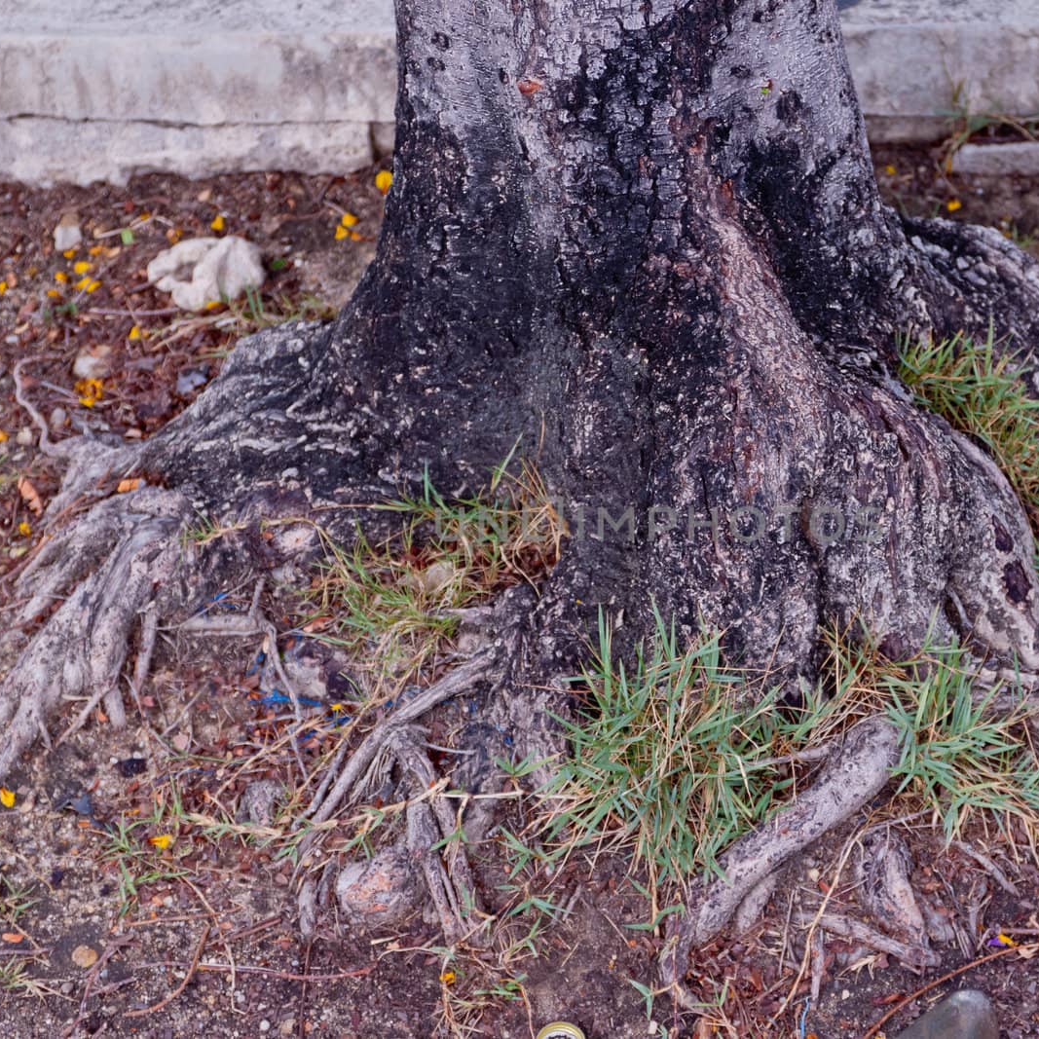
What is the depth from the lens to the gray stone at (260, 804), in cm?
268.4
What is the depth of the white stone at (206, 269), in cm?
368.2
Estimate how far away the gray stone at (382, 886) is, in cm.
250.4
